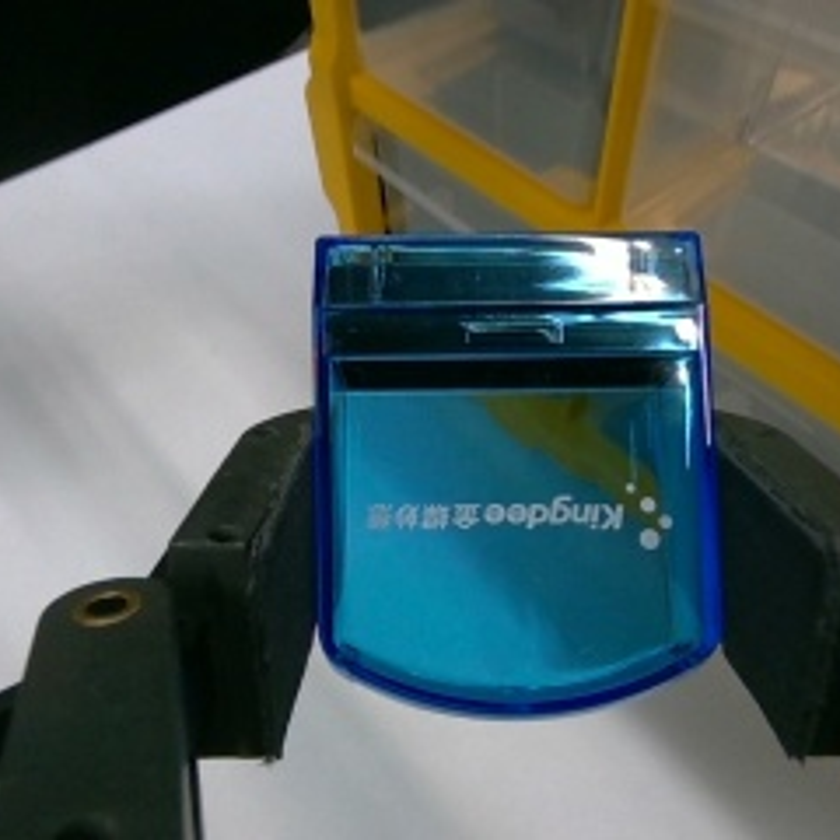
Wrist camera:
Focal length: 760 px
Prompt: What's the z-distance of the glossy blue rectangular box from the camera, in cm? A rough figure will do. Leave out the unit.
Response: 9

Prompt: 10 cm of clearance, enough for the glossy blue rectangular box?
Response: Yes.

